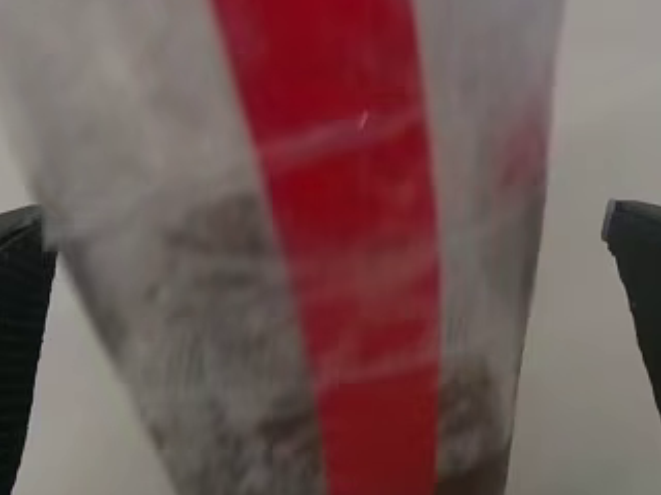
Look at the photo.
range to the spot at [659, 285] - 9.2 centimetres
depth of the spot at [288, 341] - 8.1 centimetres
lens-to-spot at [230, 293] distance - 7.9 centimetres
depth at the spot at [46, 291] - 9.1 centimetres
